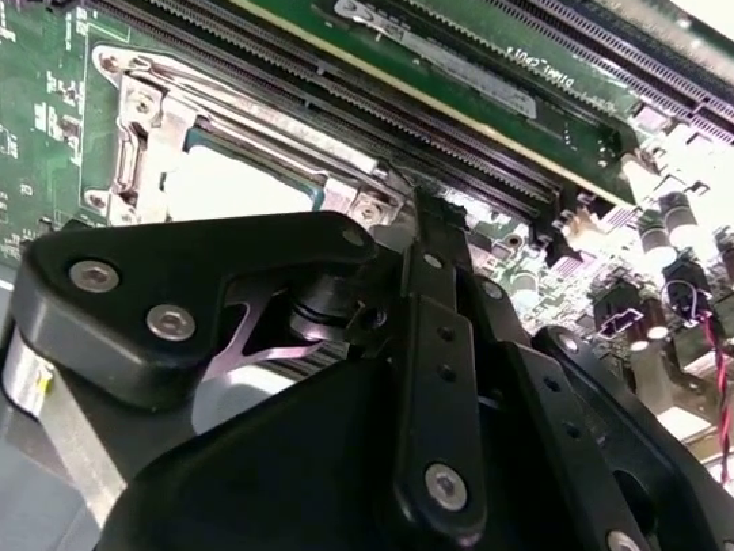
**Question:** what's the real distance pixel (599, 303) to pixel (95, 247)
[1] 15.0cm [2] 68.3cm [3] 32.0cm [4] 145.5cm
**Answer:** [1] 15.0cm

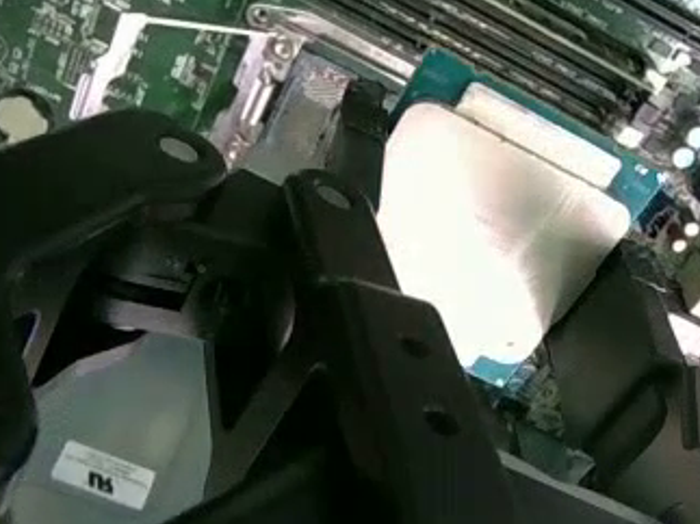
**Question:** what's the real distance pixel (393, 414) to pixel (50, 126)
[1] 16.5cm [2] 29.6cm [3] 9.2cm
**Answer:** [2] 29.6cm

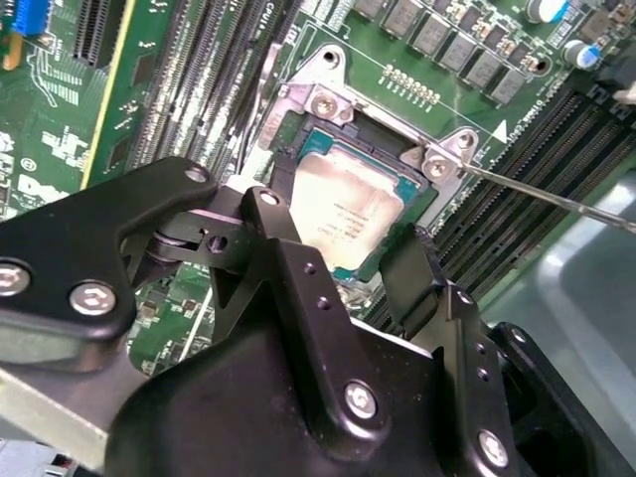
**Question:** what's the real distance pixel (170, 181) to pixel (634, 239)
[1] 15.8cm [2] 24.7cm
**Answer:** [1] 15.8cm

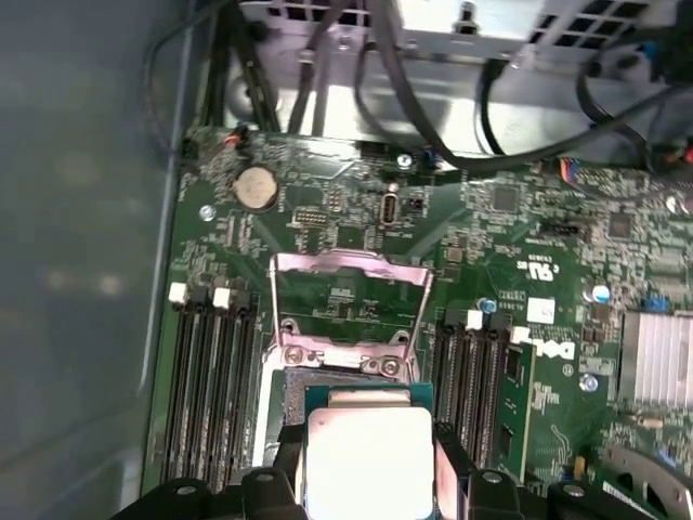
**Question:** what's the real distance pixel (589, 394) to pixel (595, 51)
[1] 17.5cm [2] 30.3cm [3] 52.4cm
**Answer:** [1] 17.5cm

